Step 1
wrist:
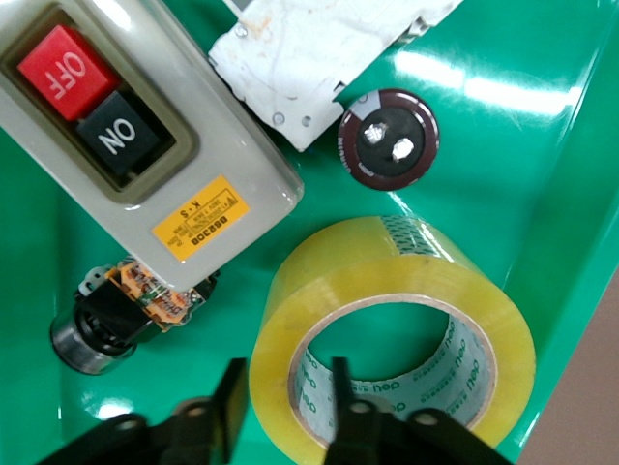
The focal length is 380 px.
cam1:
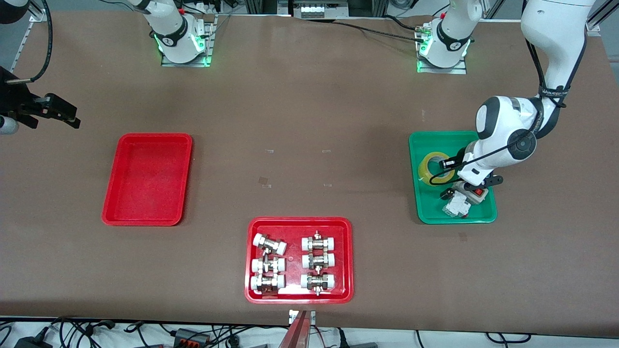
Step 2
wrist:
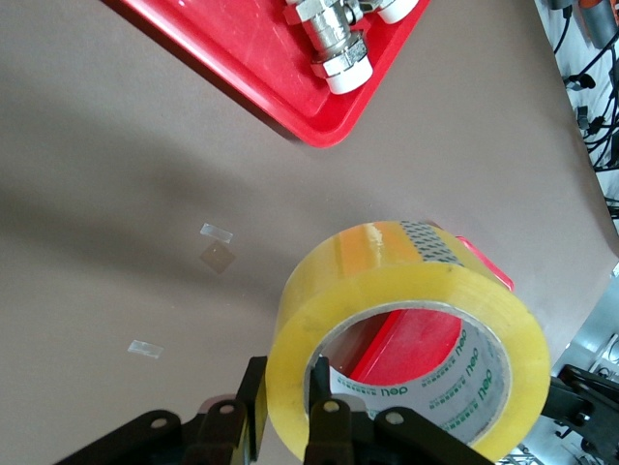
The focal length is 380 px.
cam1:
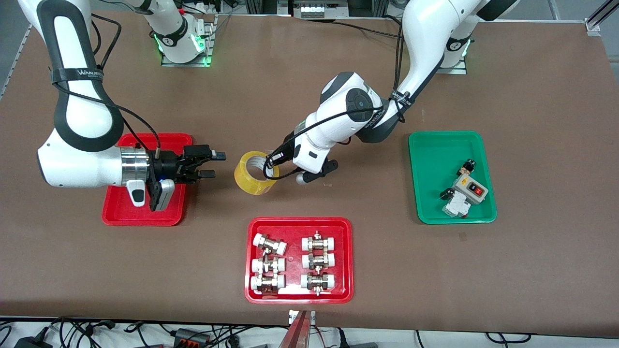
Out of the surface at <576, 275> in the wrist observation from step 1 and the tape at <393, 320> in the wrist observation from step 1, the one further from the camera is the tape at <393, 320> in the wrist observation from step 1.
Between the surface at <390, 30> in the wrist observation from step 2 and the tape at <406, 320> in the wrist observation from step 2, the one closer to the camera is the surface at <390, 30> in the wrist observation from step 2.
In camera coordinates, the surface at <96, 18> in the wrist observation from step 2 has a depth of 24.8 centimetres.
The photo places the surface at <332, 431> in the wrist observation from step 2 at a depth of 10.3 centimetres.
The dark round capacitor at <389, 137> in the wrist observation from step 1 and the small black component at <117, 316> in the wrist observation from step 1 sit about 12.9 centimetres from each other.
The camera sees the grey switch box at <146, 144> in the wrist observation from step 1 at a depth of 10.9 centimetres.
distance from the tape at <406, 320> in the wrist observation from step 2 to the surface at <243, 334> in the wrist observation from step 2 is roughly 25.1 centimetres
